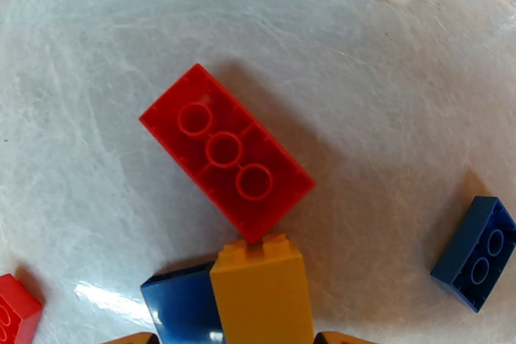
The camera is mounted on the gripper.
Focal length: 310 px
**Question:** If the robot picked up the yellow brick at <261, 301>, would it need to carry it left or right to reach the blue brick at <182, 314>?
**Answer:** Left

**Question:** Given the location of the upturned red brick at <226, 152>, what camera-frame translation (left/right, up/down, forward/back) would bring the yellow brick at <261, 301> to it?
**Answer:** Left by 12 millimetres; up by 51 millimetres; forward by 13 millimetres

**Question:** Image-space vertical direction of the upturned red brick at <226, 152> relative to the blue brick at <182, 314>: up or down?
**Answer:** Up

